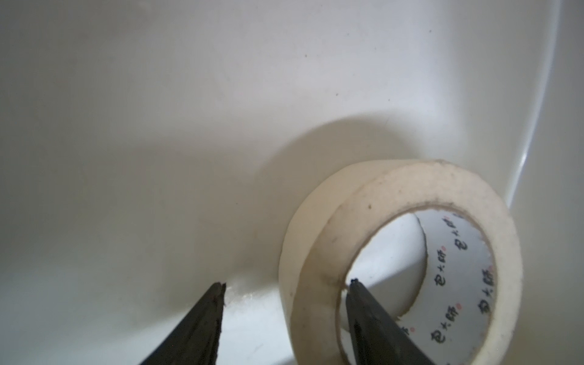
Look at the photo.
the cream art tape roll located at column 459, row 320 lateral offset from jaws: Right 3.4 inches
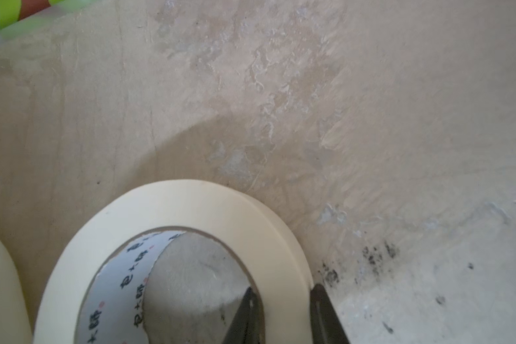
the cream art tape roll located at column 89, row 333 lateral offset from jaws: Left 3.4 inches
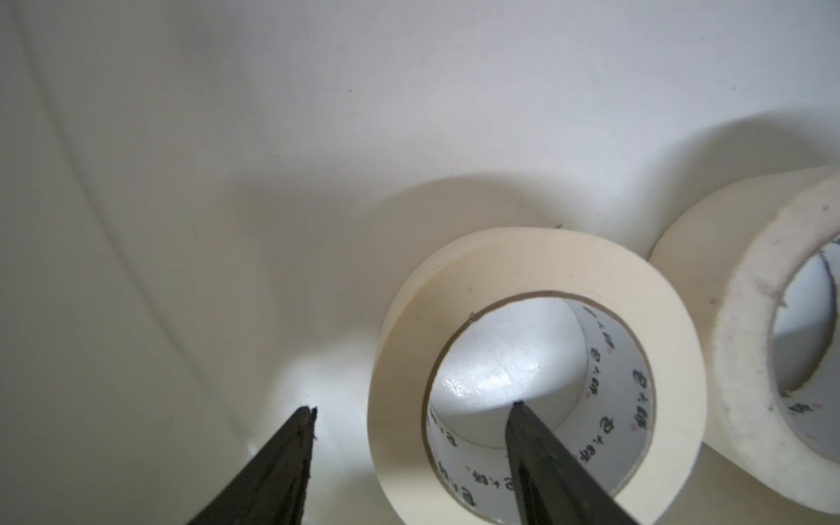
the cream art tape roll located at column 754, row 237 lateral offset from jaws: Right 4.3 inches
